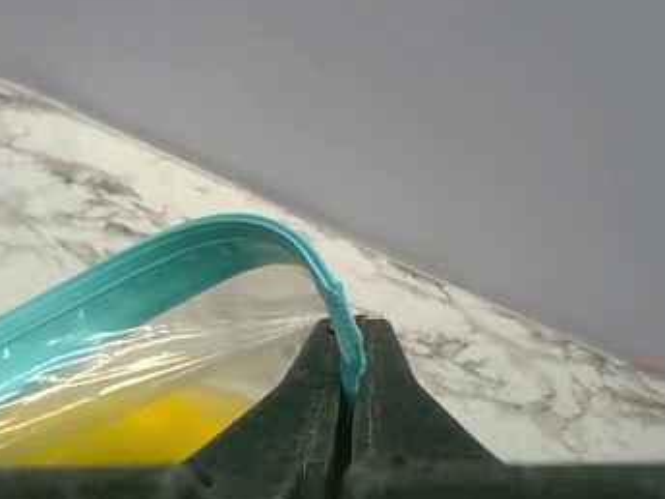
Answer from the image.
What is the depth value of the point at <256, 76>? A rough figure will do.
74 cm
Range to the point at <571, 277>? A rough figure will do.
81 cm
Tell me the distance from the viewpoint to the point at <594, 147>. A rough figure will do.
71 cm
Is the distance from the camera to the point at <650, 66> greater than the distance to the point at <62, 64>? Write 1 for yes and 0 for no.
0
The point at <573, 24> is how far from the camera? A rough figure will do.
64 cm
